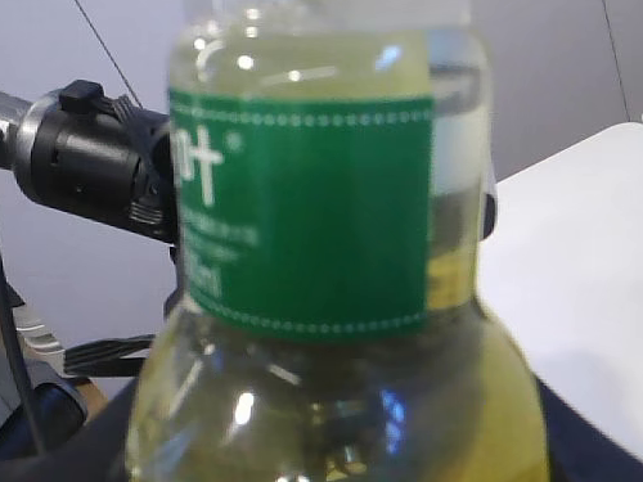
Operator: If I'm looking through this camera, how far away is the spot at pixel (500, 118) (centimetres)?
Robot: Maybe 120.6 centimetres.
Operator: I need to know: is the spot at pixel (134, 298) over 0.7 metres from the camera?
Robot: Yes.
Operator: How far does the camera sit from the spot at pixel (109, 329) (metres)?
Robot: About 1.296 metres.
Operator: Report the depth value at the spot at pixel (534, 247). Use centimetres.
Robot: Close to 70.3 centimetres.
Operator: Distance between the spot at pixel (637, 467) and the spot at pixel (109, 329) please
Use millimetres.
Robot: Just about 1313 millimetres.
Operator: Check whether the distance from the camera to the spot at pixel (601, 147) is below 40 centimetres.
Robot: No.
